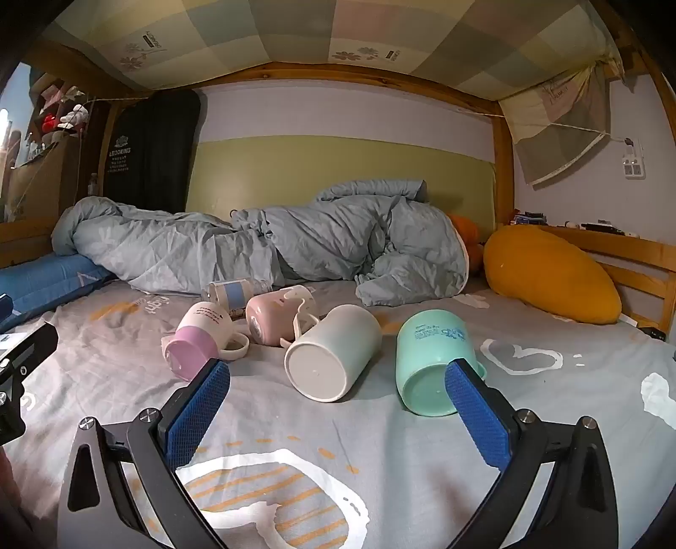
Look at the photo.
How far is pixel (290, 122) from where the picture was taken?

Estimated at 92.0 centimeters.

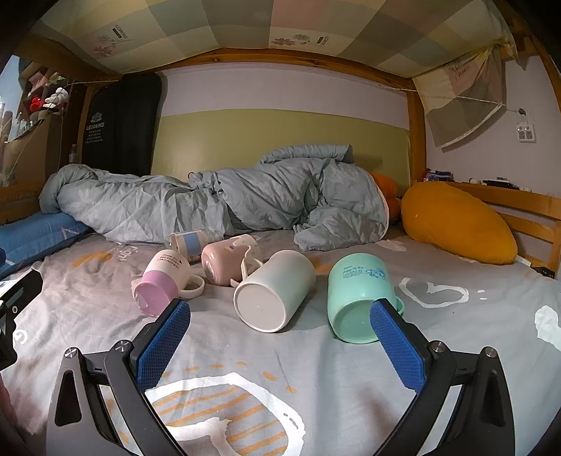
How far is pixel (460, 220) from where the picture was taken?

Estimated at 49.6 centimeters.

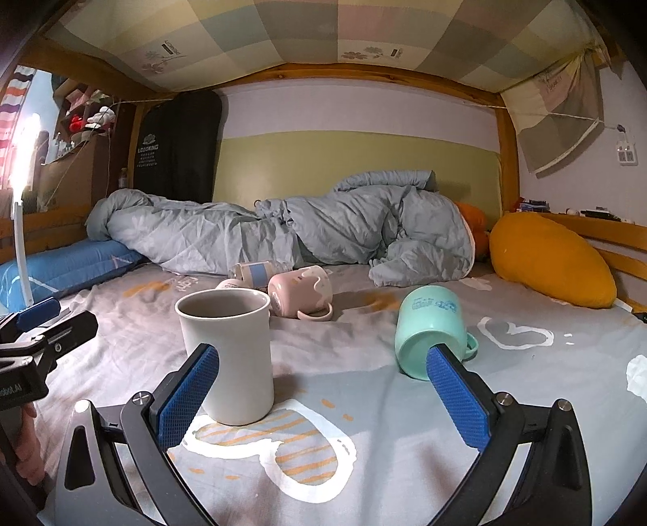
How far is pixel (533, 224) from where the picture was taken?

Estimated at 53.8 centimeters.

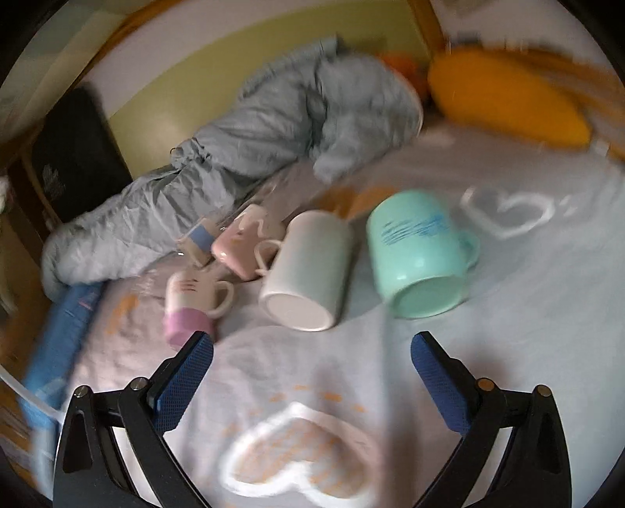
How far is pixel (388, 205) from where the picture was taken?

Estimated at 20.8 centimeters.

